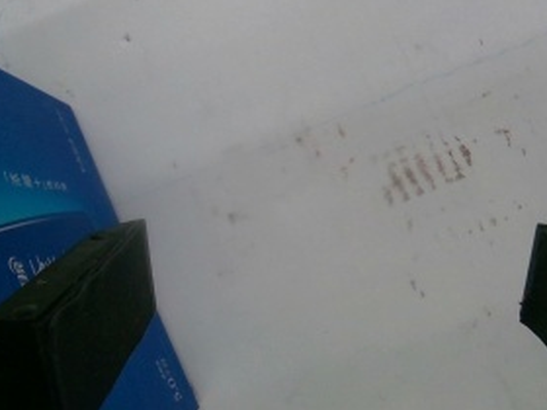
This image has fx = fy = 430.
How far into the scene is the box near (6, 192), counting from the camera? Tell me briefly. Its depth is about 20 cm.
